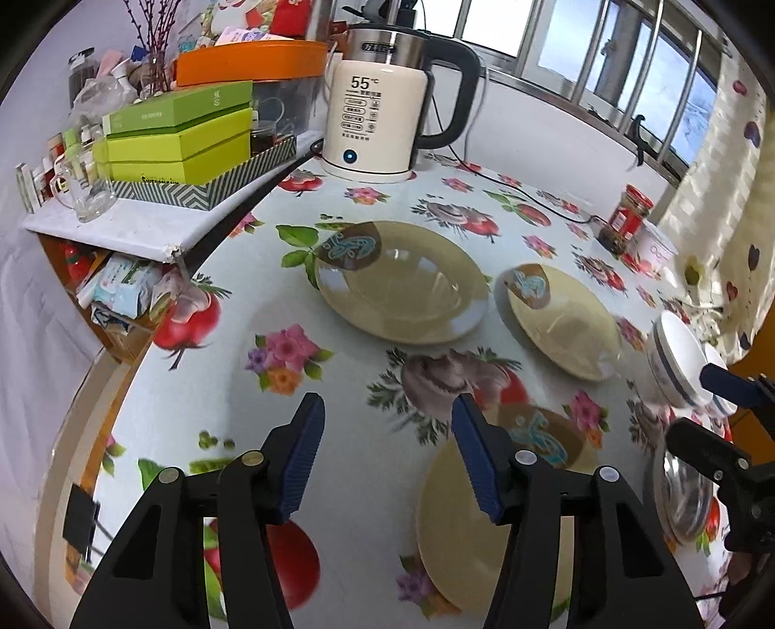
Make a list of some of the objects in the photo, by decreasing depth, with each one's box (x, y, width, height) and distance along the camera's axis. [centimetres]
green box: [110, 132, 140, 53], 29.1 cm
white electric kettle: [322, 23, 159, 160], 28.5 cm
beige plate: [507, 264, 115, 117], 26.8 cm
beige plate: [315, 222, 174, 122], 25.6 cm
beige plate: [417, 404, 180, 212], 12.9 cm

